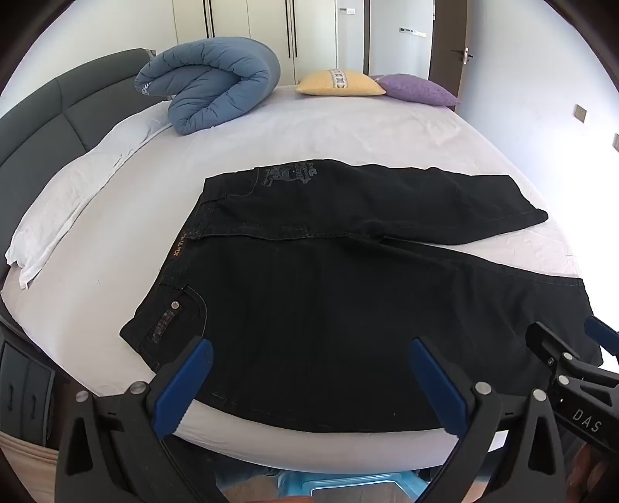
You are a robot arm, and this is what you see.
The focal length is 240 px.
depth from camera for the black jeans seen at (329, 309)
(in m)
Approx. 0.265 m
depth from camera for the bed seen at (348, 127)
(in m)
Approx. 0.641 m
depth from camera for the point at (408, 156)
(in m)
Approx. 0.511 m
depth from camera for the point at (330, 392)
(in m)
Approx. 0.209 m
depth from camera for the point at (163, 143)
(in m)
Approx. 0.788 m
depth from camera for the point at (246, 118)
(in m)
Approx. 0.793 m
